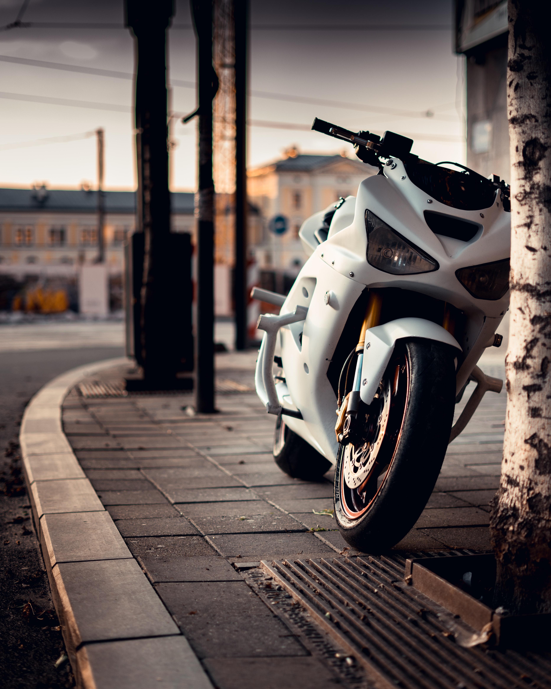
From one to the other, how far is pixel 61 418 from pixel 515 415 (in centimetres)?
478

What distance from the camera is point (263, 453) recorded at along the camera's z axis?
16.7ft

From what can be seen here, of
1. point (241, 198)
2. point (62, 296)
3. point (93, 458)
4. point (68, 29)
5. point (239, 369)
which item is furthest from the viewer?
point (62, 296)

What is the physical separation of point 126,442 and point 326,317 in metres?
2.55

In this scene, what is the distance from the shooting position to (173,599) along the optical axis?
257cm

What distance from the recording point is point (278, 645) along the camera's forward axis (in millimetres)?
2227

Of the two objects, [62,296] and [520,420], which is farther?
[62,296]

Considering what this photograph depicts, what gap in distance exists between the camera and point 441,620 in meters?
2.32

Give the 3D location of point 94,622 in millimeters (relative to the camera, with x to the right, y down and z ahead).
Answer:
(-521, 799, 2309)

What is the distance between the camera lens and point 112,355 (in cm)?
1379

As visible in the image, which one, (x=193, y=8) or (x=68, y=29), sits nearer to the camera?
(x=193, y=8)

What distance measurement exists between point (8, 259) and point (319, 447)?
80472 millimetres

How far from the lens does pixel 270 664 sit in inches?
83.3

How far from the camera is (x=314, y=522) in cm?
349

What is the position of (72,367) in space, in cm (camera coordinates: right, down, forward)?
(-296, 33, 1168)

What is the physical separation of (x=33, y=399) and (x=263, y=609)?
5690 mm

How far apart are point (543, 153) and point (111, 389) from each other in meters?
6.68

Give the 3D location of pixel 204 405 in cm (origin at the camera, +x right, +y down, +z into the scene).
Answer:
(-60, 52, 677)

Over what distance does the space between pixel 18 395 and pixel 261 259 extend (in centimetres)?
7182

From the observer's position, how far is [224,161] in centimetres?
5325

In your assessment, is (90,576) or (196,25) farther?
(196,25)

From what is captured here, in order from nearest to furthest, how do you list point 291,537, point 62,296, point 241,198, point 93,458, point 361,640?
point 361,640
point 291,537
point 93,458
point 241,198
point 62,296

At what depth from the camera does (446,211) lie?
9.43ft
